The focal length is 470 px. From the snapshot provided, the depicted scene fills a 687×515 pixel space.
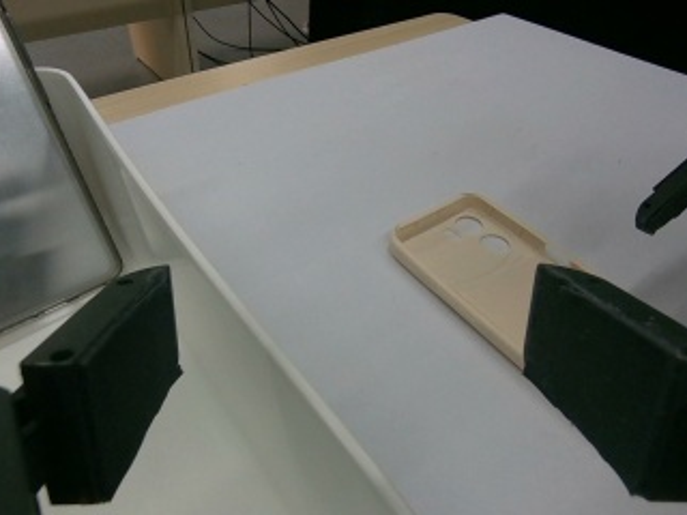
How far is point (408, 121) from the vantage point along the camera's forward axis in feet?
1.335

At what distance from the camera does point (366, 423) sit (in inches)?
8.06

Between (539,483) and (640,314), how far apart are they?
0.473 ft

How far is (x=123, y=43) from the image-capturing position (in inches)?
84.74

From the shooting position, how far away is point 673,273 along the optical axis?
0.291 m

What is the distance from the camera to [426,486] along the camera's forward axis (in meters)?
0.188

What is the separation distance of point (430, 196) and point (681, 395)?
0.884 ft

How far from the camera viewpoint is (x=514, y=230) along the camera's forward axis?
1.006 feet

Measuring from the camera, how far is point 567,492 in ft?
0.630

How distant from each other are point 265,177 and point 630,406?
288 mm

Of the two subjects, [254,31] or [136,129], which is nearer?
[136,129]

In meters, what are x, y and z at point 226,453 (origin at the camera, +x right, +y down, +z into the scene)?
(-0.049, 0.081, 0.189)

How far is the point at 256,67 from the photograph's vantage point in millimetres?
516

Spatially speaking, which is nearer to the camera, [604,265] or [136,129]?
[604,265]

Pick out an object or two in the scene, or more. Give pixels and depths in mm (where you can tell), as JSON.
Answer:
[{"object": "white bin", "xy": [183, 267]}, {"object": "beige phone case", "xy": [475, 265], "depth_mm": 281}]

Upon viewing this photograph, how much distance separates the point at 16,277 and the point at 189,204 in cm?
11.2

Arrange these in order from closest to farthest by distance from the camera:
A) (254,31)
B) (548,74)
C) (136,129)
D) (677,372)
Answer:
(677,372) < (136,129) < (548,74) < (254,31)

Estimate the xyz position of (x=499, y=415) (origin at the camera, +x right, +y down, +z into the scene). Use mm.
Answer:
(70, 71, 214)
